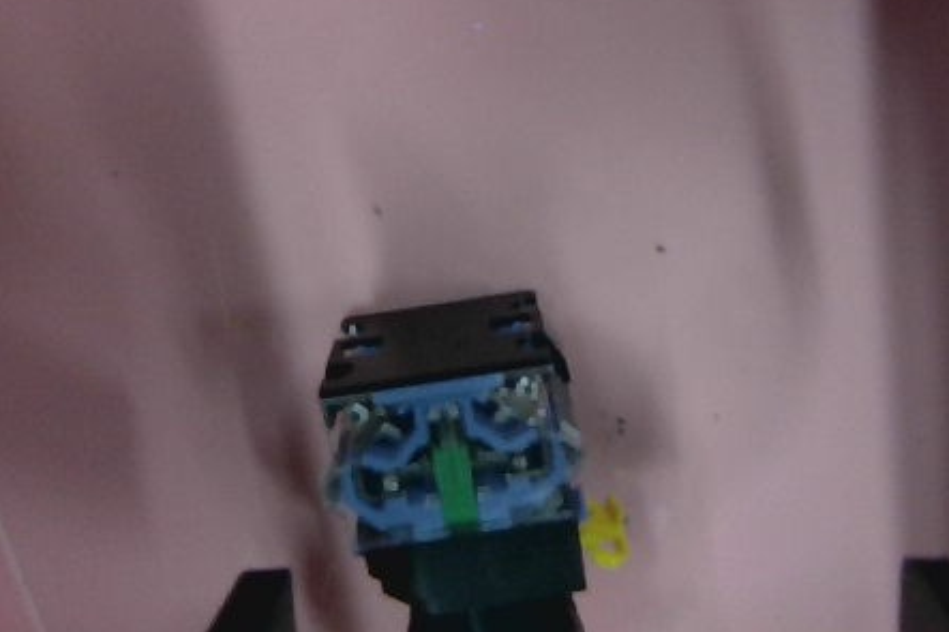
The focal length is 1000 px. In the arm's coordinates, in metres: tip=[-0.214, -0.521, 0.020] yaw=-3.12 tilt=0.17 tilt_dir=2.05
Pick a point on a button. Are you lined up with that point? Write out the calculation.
Button: at (455, 478)
Where the gripper would land: (590, 586)
Gap right in the picture ~ -0.021 m
Gap up in the picture ~ 0.027 m
Picture right, in the arm's axes = (cos(yaw), sin(yaw)) = (cos(-3.12), sin(-3.12)) = (-1.000, -0.022)
Picture up, in the arm's axes = (-sin(yaw), cos(yaw)) = (0.022, -1.000)
Move = gap right * picture right + gap up * picture up = -0.021 * (-1.000, -0.022) + 0.027 * (0.022, -1.000) = (0.022, -0.027) m
Target = tip + move = (-0.214, -0.521) + (0.022, -0.027) = (-0.192, -0.548) m
Distance to move = sqrt(0.022**2 + (-0.027)**2) = 0.035 m
Lined up (within 0.02 m)? 0.035 >= 0.02, so no
